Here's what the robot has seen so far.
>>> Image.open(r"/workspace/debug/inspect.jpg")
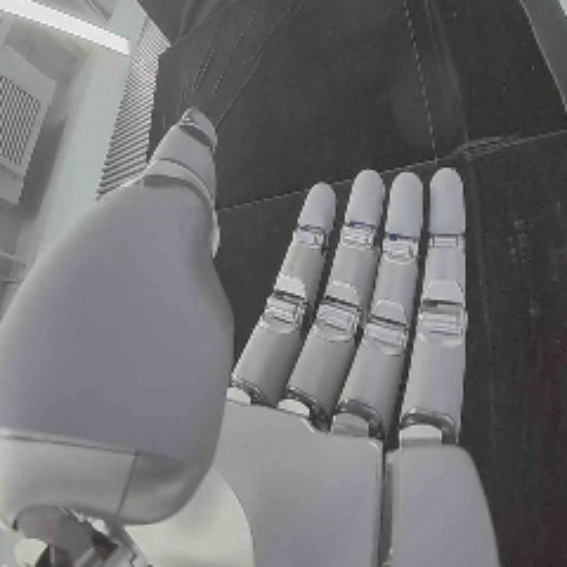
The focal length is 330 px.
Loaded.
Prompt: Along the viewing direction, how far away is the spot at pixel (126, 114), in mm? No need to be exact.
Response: ~1360 millimetres

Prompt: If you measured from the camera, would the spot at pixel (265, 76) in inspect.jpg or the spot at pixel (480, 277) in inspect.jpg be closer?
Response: the spot at pixel (480, 277) in inspect.jpg

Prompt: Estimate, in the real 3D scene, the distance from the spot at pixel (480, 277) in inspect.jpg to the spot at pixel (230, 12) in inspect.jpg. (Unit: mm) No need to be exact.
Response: ~1094 millimetres

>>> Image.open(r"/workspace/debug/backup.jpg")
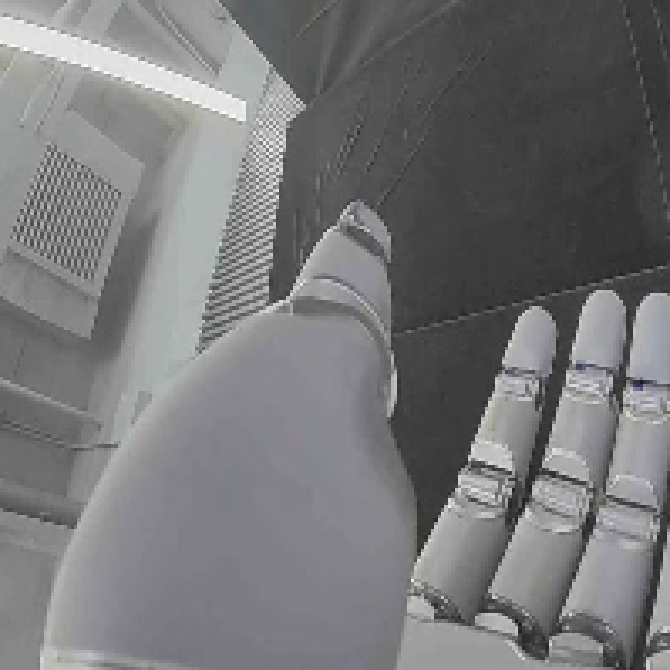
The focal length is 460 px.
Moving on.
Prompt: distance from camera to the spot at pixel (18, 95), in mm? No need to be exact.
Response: ~1740 millimetres

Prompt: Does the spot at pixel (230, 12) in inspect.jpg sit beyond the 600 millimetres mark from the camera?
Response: yes

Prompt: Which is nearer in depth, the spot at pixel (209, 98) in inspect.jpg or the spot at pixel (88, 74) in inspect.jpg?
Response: the spot at pixel (209, 98) in inspect.jpg

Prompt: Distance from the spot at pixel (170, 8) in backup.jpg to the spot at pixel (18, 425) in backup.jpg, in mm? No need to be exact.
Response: ~2031 millimetres

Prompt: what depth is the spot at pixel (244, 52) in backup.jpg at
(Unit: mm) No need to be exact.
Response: ~2381 millimetres

